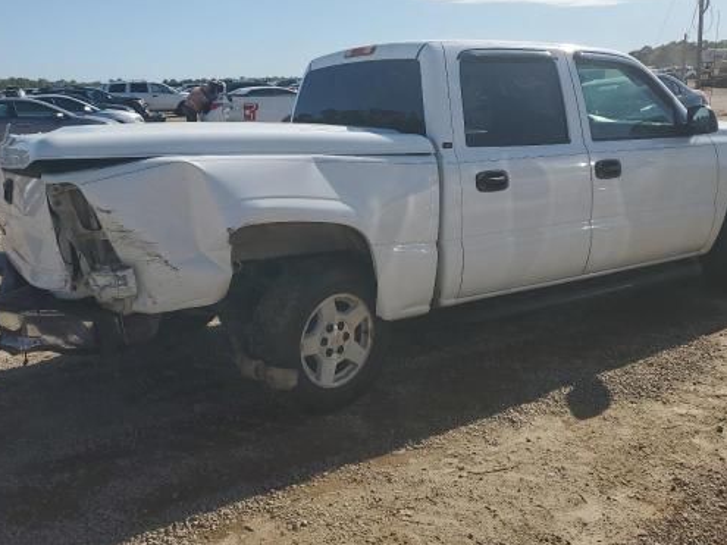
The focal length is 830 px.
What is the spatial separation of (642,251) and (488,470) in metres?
2.56

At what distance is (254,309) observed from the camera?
4.35 m

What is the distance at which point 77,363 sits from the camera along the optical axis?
5372 mm

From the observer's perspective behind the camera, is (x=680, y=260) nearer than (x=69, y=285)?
No

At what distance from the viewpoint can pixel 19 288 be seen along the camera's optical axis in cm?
428

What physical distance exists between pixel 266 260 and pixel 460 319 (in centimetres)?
125

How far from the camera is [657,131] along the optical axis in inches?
223

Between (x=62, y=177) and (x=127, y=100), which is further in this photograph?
(x=127, y=100)

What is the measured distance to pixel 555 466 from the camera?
3.86 m

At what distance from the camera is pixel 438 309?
4.96 m

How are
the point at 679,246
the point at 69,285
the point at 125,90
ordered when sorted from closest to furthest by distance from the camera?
the point at 69,285, the point at 679,246, the point at 125,90

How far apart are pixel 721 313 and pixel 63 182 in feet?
15.3

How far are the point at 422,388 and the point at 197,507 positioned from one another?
1.66 m

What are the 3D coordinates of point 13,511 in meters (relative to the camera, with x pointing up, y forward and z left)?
(-1.02, 3.58, 1.48)

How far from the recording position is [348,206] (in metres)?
4.16

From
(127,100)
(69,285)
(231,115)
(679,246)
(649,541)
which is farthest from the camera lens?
(127,100)

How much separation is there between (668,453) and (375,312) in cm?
163

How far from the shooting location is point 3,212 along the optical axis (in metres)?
4.36

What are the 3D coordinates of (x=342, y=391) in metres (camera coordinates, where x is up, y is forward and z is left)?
(-0.63, 4.42, 0.11)

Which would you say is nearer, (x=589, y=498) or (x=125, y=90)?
(x=589, y=498)

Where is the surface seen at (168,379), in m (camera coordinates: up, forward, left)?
(-0.64, 5.02, 1.17)

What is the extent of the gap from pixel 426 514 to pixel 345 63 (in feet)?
10.2

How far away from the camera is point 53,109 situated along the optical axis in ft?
62.4
